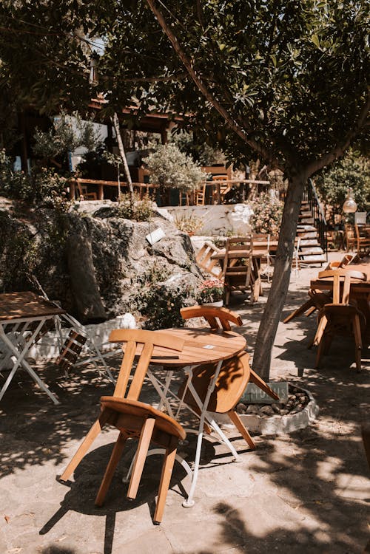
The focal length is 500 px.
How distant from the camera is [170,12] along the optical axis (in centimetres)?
441

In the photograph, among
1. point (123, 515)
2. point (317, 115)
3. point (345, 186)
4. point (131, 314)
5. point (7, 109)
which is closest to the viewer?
point (123, 515)

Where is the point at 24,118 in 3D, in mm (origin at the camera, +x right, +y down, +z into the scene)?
(-5266, -5217, 16516)

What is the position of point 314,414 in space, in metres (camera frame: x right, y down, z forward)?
(1.20, 1.27, 4.66)

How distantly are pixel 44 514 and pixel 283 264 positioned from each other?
3.01 metres

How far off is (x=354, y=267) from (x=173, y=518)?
5.61 metres

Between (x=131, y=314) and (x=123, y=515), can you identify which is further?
(x=131, y=314)

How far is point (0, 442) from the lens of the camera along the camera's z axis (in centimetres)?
434

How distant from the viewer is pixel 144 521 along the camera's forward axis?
310cm

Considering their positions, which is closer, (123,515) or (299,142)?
(123,515)

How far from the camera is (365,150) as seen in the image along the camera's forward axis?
218 inches

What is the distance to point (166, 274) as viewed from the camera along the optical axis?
30.7ft

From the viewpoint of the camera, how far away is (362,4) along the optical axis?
461 centimetres

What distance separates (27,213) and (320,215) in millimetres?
11932

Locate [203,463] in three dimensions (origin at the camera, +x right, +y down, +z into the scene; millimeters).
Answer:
(140, 1441, 3875)

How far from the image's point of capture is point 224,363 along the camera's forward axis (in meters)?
4.13

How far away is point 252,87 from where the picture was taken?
445 cm

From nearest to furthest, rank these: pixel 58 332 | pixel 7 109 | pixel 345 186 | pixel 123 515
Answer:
pixel 123 515 → pixel 58 332 → pixel 7 109 → pixel 345 186

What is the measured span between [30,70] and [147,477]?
12.9 feet

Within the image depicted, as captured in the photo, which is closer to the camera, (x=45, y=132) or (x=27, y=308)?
(x=27, y=308)

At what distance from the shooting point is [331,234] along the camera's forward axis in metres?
22.3

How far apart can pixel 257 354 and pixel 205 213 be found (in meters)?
13.1

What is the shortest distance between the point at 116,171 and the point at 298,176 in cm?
1409
